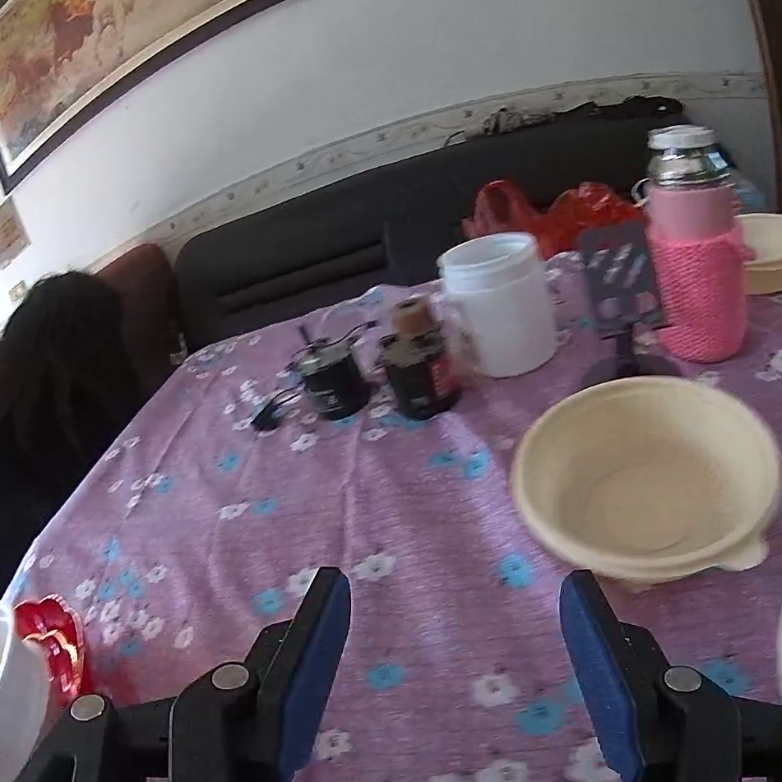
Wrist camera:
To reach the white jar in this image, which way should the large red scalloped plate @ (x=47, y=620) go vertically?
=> Up
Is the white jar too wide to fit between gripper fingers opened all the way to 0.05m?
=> Yes
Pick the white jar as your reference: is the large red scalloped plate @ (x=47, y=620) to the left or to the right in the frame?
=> Left
